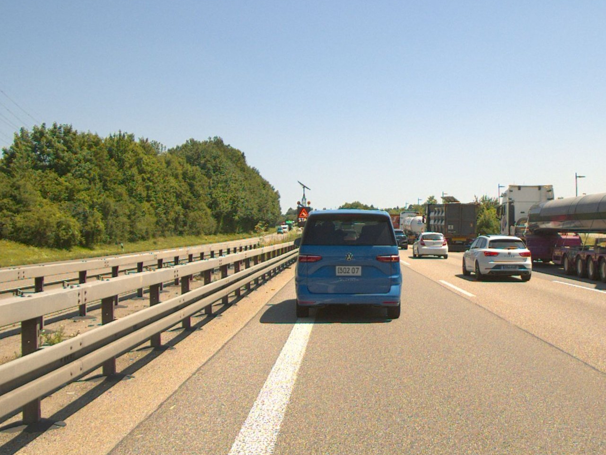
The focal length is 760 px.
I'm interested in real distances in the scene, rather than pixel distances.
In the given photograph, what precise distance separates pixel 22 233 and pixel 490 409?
67706 mm

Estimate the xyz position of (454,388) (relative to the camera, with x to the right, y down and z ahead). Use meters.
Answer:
(1.47, 1.49, 7.32)

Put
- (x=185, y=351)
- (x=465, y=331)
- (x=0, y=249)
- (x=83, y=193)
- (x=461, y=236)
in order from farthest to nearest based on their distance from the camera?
(x=83, y=193) > (x=0, y=249) > (x=461, y=236) > (x=465, y=331) > (x=185, y=351)

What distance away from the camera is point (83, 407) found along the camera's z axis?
22.2ft

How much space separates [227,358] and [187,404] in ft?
8.02

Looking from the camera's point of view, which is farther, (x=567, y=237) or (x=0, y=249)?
(x=0, y=249)

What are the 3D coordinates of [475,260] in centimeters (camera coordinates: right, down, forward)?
(574, 106, 2510)

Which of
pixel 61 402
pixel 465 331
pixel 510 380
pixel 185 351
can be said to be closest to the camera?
pixel 61 402

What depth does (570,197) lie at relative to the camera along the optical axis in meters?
30.7

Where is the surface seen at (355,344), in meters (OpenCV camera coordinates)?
(0.70, 1.51, 10.35)

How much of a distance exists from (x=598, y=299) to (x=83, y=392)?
13.3 meters

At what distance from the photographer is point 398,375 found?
8109 mm

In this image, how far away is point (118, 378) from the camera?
8045 mm

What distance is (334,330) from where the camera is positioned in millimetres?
11757

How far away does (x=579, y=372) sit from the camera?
827 cm

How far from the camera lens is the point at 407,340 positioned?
10731mm

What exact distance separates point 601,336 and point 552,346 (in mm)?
1380

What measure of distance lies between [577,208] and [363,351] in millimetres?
21221

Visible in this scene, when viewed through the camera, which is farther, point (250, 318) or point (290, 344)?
point (250, 318)

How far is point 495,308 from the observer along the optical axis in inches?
595

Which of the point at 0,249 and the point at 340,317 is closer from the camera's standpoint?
the point at 340,317

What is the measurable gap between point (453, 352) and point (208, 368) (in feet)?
10.3

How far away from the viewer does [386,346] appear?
1020cm
